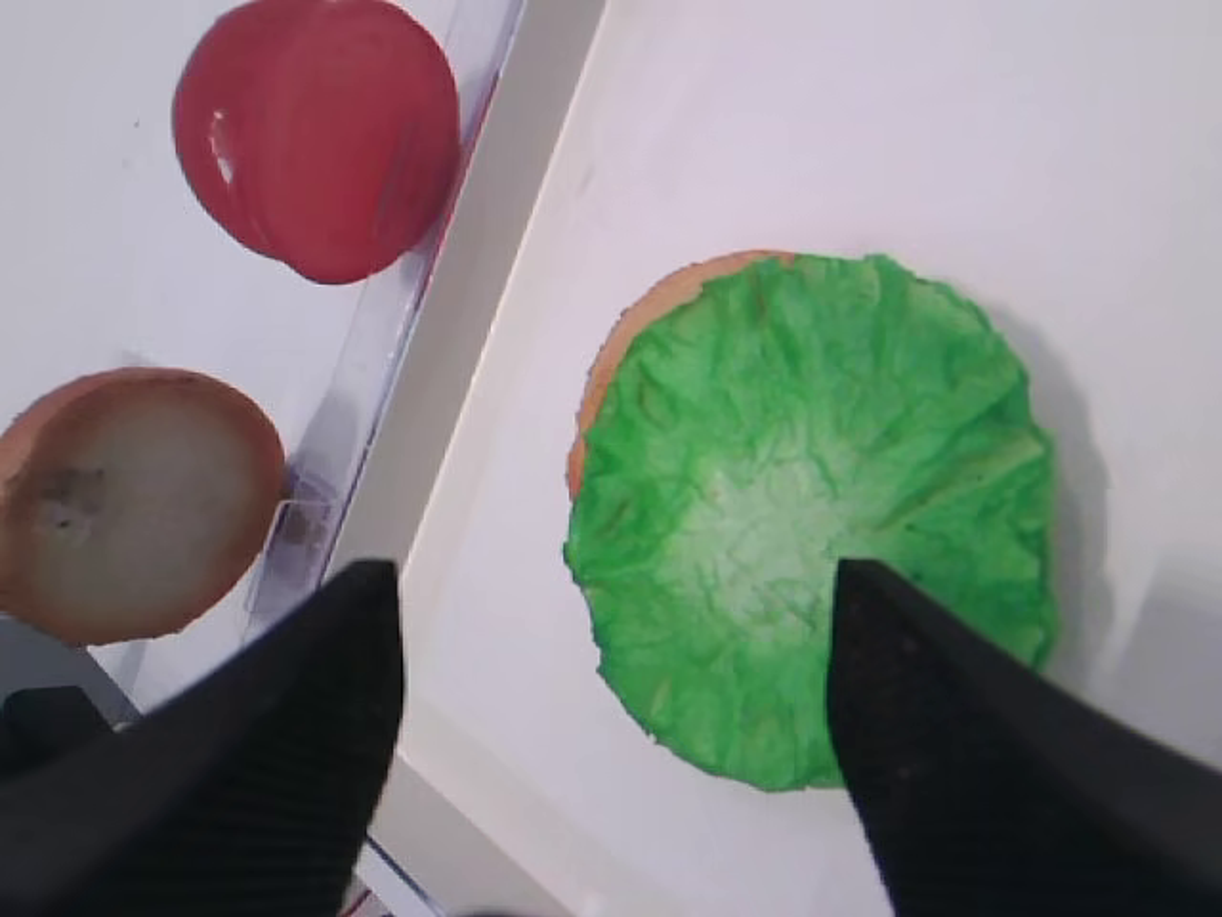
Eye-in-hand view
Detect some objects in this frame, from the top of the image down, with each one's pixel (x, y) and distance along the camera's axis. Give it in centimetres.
red toy tomato: [323, 136], 26.0 cm
white tray: [1058, 163], 20.7 cm
clear plastic container: [113, 260], 44.5 cm
brown toy bun: [680, 287], 23.9 cm
green toy lettuce: [785, 423], 21.2 cm
brown toy bun: [132, 501], 29.5 cm

